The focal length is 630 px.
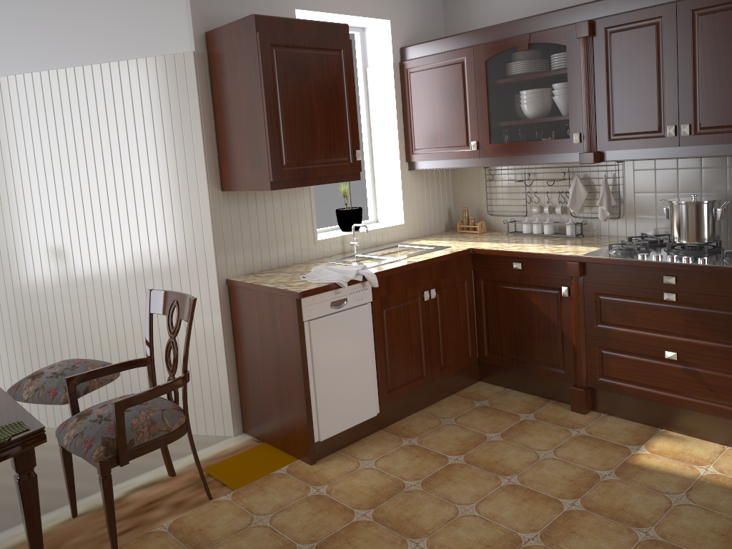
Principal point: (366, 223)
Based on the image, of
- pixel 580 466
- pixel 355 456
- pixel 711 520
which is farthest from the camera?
pixel 355 456

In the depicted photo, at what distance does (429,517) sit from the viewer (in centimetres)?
240

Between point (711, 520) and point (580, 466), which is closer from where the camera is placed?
point (711, 520)

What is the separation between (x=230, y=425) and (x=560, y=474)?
5.37 ft

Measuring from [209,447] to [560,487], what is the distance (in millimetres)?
1687

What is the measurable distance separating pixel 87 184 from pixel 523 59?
2383mm

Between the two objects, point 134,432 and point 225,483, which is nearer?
point 134,432

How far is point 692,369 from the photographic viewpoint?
2.81 metres

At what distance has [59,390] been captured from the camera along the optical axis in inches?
98.4

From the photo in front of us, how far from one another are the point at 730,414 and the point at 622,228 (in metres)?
1.16

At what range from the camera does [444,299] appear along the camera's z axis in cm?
347

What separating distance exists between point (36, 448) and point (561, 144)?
10.4 ft

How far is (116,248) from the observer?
330 cm

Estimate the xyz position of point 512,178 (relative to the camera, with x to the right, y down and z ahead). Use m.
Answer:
(0.94, -0.29, 4.04)

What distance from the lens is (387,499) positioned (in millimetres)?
2548

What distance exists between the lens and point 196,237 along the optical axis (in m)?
3.17

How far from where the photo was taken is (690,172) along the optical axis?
128 inches

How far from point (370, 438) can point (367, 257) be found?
97 centimetres

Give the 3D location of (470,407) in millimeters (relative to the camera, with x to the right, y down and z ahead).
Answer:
(556, 979, 3379)

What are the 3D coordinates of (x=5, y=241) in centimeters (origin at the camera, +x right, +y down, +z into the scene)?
(-199, 10, 348)

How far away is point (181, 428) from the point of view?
2.18 m

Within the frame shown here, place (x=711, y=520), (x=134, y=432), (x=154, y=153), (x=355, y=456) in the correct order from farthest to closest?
(x=154, y=153) > (x=355, y=456) > (x=711, y=520) > (x=134, y=432)
